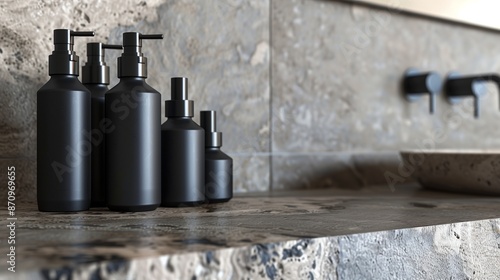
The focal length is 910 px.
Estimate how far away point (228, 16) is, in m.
1.294
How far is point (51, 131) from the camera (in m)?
0.998
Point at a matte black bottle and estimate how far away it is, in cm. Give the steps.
Pixel: (63, 131)
Endpoints: (63, 209), (65, 29)
Size in the image = √((65 − 63)² + (209 − 29)²) = 180 px
Real size ≈ 19.8 cm
Distance = focal length × real size / size in the image = 910 × 19.8 / 180 = 100.1 cm
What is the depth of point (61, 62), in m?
1.009
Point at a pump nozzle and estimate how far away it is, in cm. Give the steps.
Pixel: (65, 52)
Endpoints: (59, 74), (71, 30)
Size in the image = √((71 − 59)² + (74 − 30)²) = 46 px
Real size ≈ 5.1 cm
Distance = focal length × real size / size in the image = 910 × 5.1 / 46 = 100.9 cm
